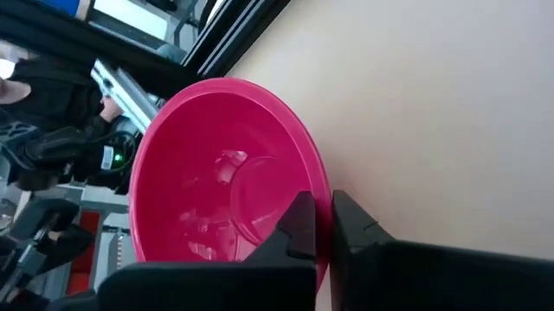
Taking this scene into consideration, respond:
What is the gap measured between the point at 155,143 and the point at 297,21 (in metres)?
0.163

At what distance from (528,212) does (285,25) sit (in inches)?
8.64

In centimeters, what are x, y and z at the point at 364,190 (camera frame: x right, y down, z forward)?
(4.7, 1.8, 15.1)

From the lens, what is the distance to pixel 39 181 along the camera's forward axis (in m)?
0.373

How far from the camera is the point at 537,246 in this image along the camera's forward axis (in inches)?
3.76

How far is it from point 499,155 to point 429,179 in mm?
28

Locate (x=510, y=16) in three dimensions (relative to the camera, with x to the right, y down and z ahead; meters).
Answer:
(0.099, -0.060, 0.119)

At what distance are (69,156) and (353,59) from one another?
1.295 ft

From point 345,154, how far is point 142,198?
0.115 metres

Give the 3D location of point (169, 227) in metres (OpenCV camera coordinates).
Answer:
(-0.060, 0.039, 0.153)

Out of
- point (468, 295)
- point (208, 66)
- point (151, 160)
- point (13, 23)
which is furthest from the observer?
point (208, 66)

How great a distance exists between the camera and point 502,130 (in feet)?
0.365

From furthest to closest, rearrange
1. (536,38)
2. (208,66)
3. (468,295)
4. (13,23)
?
1. (208,66)
2. (13,23)
3. (536,38)
4. (468,295)

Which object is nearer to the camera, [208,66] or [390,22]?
[390,22]

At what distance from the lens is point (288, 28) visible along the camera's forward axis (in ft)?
0.802

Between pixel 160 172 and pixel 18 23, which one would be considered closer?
pixel 160 172

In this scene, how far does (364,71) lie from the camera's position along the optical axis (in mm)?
170

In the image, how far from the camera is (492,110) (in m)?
0.115

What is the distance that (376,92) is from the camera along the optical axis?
0.526ft

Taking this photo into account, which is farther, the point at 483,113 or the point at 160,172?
the point at 160,172

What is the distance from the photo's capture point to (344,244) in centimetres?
6.7

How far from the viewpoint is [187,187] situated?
0.524 feet

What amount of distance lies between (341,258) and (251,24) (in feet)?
0.828
